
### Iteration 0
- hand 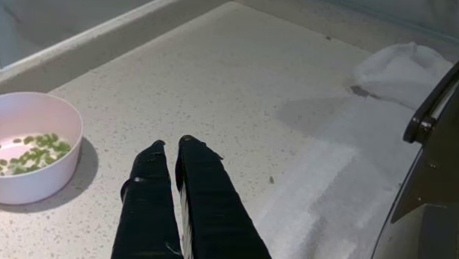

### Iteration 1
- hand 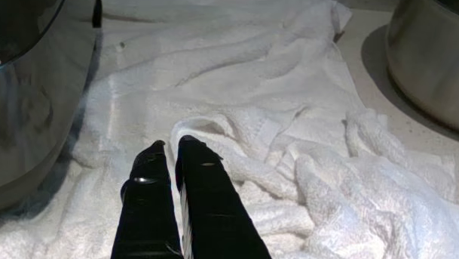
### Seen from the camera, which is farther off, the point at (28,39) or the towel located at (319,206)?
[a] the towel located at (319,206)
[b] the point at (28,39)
[a]

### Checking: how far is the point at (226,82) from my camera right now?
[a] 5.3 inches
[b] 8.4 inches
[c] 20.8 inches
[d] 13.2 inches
[c]

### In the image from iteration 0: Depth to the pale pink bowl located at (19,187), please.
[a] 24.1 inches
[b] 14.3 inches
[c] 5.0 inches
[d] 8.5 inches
[b]

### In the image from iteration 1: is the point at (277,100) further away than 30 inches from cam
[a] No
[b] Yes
[a]

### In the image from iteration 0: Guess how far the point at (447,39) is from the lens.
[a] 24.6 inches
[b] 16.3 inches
[a]

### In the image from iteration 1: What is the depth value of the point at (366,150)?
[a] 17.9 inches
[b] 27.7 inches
[a]

